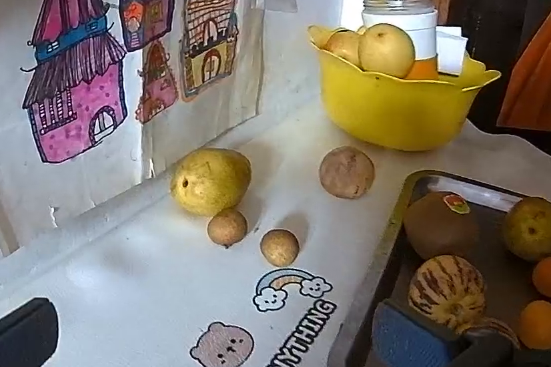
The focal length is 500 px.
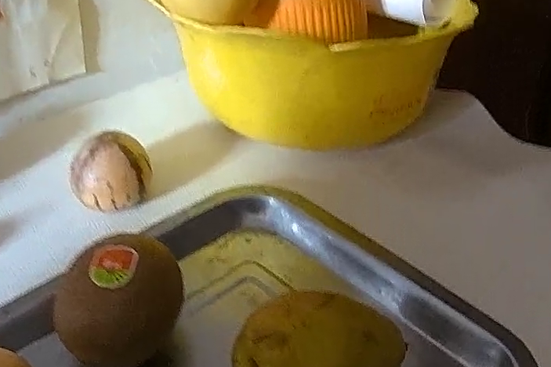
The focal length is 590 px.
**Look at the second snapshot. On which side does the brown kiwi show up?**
Left.

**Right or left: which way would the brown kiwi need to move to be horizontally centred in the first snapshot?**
Left.

